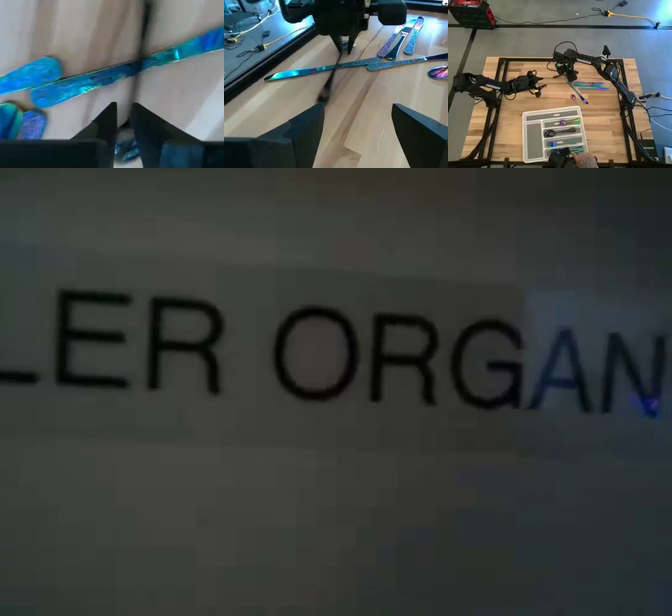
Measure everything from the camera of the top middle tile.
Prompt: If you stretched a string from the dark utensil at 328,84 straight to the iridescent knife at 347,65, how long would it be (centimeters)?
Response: 6.4 cm.

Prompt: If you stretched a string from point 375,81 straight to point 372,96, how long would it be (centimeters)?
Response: 3.8 cm.

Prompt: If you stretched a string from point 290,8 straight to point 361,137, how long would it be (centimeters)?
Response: 21.5 cm.

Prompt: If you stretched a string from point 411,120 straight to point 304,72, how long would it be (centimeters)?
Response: 24.8 cm.

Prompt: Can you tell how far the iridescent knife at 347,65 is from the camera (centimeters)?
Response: 30.5 cm.

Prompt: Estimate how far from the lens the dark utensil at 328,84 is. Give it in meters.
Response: 0.272 m.

